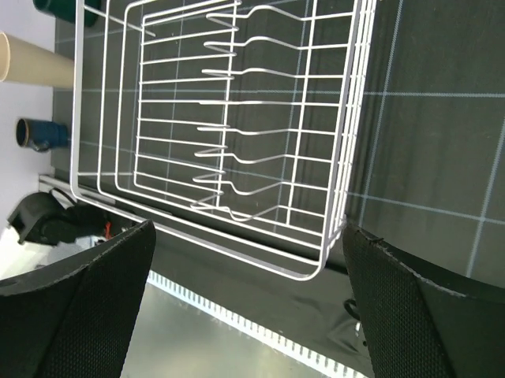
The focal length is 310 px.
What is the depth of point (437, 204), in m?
0.293
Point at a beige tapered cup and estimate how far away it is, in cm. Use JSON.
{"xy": [27, 63], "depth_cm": 56.3}
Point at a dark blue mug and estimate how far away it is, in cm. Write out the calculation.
Pixel: (39, 135)
Endpoints: (40, 151), (43, 120)
Span in the image = √((43 − 40)² + (151 − 120)²) = 31 px
Real span ≈ 6.8 cm
Distance = focal length × real span / span in the image = 310 × 6.8 / 31 = 68.0 cm
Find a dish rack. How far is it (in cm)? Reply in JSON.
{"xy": [211, 139], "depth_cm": 44.9}
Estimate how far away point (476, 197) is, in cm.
27.5
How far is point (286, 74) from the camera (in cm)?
37.2
